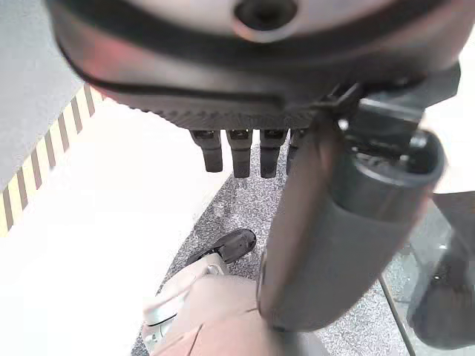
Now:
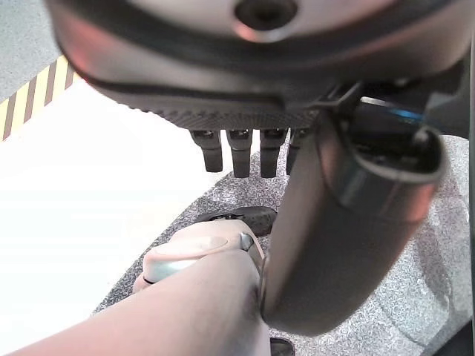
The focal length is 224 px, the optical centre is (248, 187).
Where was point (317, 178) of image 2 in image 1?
on the gripper
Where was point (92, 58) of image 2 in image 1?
on the gripper
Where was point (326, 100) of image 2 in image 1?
on the gripper
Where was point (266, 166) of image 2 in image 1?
on the gripper
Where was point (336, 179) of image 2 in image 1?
on the gripper
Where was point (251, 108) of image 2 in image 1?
on the gripper
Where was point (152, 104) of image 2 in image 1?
on the gripper
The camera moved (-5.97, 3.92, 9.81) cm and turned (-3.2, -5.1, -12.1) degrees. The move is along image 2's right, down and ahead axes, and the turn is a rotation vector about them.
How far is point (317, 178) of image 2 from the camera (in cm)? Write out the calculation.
In image 1: it moves with the camera, so can't triangulate
Depth by eye: about 7.4 cm
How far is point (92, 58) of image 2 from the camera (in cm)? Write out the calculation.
In image 1: it moves with the camera, so can't triangulate
Depth by eye: about 6.3 cm
